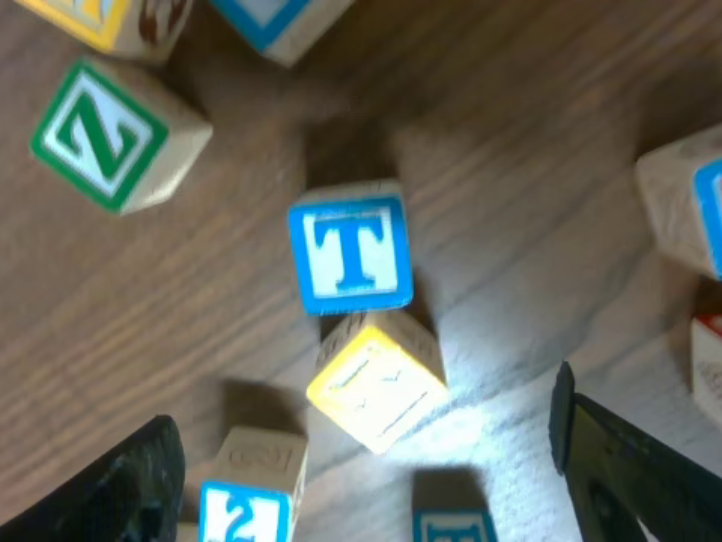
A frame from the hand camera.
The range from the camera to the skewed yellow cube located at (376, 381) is 139 mm.
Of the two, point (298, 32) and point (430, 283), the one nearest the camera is point (298, 32).
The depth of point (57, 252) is 167 mm.
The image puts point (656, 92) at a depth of 140 mm.
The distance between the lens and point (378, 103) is 146 mm.
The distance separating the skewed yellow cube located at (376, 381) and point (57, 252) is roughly 119 mm.
